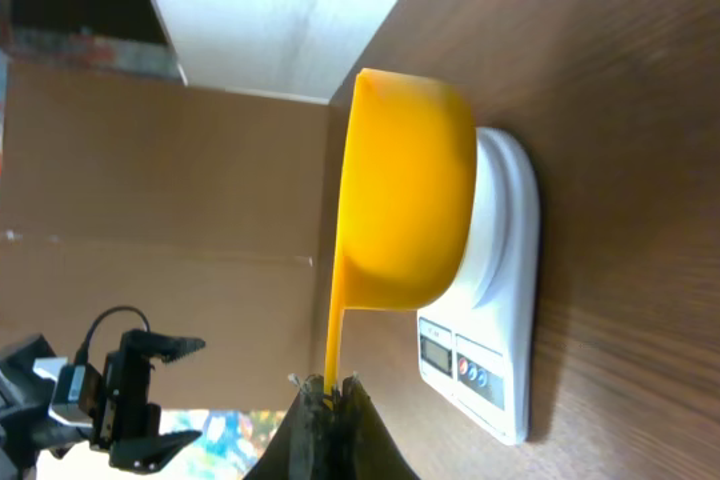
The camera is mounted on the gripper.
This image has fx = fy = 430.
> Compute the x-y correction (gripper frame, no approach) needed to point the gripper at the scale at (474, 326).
Right 9.8cm, down 11.8cm.
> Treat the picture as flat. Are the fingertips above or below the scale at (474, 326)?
Below.
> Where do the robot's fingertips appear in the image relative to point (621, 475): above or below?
Above.
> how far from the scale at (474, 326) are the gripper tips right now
Approx. 24.5cm.
